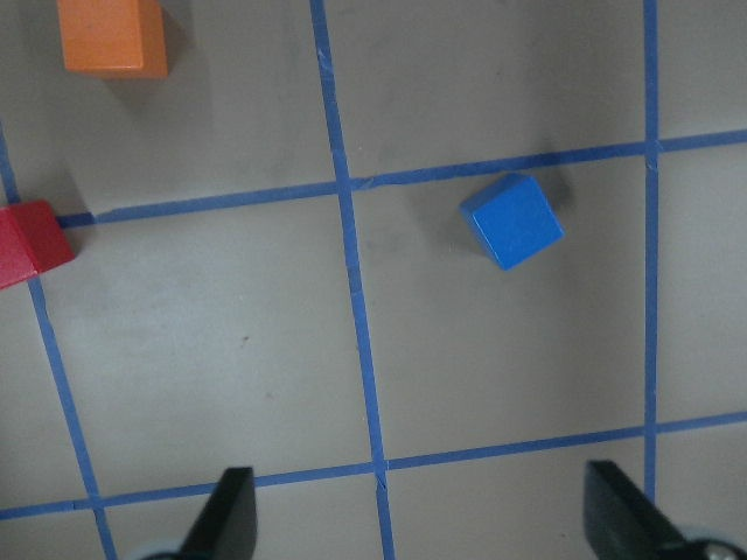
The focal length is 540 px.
Prompt: Which side of the blue block at x=511, y=218 is the inner side, facing the red block at x=35, y=247, in the image, left or right?
Response: Left.

Prompt: In a swap of the red block at x=35, y=247 and the blue block at x=511, y=218, is the blue block at x=511, y=218's trip across the image toward the left or right?
Response: Left.

